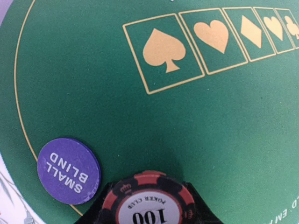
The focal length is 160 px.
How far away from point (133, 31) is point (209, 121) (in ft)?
0.270

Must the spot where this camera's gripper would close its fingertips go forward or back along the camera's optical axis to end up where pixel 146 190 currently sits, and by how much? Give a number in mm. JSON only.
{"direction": "back", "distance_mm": 32}

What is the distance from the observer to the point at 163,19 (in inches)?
4.19

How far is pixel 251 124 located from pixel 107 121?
0.105 metres

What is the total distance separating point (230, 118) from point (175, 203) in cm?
7.1

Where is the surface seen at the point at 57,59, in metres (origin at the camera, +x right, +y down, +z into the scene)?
(-0.065, -0.036, 0.098)

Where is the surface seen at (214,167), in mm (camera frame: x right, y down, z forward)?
(47, 40, 100)

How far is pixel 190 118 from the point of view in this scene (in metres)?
0.102

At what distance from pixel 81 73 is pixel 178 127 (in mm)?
73

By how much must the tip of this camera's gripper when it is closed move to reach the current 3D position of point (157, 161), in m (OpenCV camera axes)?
(0.006, -0.019, 0.004)

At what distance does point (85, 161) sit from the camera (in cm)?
9.1

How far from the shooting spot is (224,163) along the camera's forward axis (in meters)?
0.101

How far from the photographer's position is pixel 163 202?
62 millimetres

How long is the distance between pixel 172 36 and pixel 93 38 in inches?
2.23

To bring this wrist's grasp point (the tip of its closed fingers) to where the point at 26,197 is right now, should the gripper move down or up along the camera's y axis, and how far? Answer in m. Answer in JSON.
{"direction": "down", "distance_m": 0.017}

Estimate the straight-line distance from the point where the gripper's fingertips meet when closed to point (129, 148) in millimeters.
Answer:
30

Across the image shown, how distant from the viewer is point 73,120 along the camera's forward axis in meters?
0.096

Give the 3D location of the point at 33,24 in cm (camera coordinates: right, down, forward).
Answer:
(-9.8, -7.4, 9.9)

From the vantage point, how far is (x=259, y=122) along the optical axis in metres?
0.106

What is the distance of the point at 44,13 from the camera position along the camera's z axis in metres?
0.100

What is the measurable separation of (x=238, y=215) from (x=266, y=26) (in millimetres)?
181

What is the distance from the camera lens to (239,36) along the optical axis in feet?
0.364
